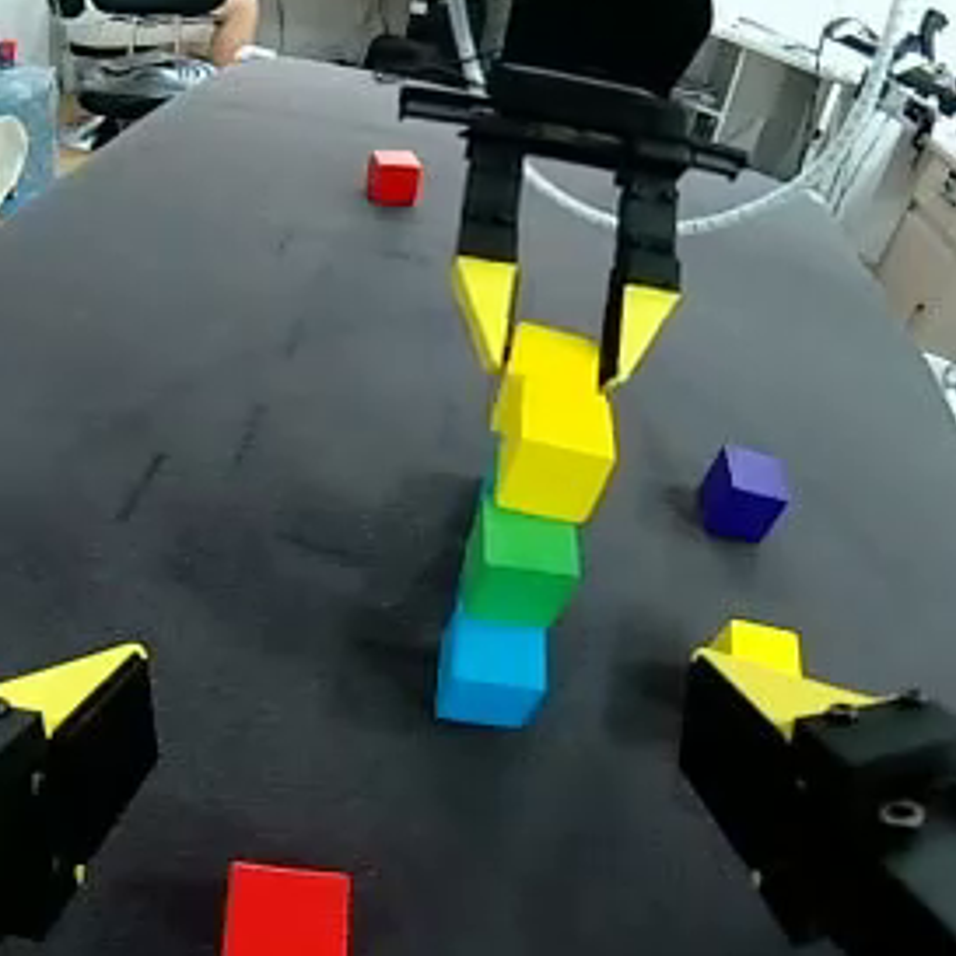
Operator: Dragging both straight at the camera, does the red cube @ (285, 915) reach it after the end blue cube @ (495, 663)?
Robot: no
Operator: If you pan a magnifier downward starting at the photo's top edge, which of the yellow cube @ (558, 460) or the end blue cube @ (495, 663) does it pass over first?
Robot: the yellow cube
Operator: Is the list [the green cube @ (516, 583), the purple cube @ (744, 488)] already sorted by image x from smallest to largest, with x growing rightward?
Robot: yes
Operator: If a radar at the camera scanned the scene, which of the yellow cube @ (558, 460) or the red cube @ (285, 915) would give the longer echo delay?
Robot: the yellow cube
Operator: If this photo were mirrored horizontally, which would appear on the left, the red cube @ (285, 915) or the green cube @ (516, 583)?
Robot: the green cube
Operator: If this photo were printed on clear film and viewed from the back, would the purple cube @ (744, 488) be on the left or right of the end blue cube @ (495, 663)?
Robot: left
